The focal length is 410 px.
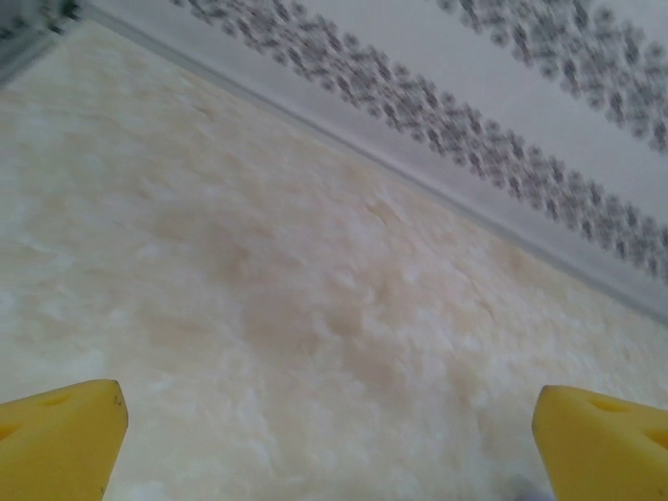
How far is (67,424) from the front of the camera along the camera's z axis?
0.237ft

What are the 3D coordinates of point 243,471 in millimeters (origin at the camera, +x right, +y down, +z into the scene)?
(-58, 152, 285)

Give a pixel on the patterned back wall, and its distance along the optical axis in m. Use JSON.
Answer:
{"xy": [501, 137], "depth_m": 0.458}

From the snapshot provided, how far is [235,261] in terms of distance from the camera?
0.359 m

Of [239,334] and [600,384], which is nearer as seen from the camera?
[239,334]

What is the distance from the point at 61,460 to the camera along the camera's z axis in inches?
2.79

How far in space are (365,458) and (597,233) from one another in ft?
1.402

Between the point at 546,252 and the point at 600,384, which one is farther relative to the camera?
the point at 546,252

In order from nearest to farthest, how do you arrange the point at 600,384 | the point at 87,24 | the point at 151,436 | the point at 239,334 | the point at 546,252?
1. the point at 151,436
2. the point at 239,334
3. the point at 87,24
4. the point at 600,384
5. the point at 546,252

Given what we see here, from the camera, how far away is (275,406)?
0.315m

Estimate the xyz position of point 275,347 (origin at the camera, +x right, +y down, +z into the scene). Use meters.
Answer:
(-0.043, 0.076, 0.337)

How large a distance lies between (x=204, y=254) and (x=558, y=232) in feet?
1.503

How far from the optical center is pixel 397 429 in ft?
1.134

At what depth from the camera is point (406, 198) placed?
19.17 inches

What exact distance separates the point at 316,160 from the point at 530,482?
382mm

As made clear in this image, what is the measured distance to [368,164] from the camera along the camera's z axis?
1.623 feet

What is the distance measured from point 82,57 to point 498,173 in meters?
0.467

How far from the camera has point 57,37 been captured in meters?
0.401
